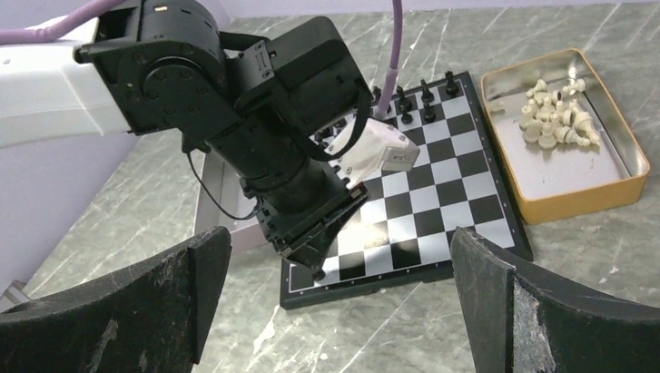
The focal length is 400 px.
Query: Pixel x=270, y=324 closer than 20 cm to the lens? Return a boolean.
Result: false
Query: Compare the depth of pixel x=561, y=325 and pixel x=133, y=152; which is closer to the camera?
Result: pixel x=561, y=325
Query: how far is pixel x=133, y=152 from pixel x=552, y=40 in real life
In cm, please.
Result: 76.8 cm
Query: how far away is pixel x=183, y=11 from the camera in this shot
In cm, please.
Result: 24.6 cm
Query: Pixel x=552, y=40 closer than 26 cm to the lens? Return a boolean.
Result: false
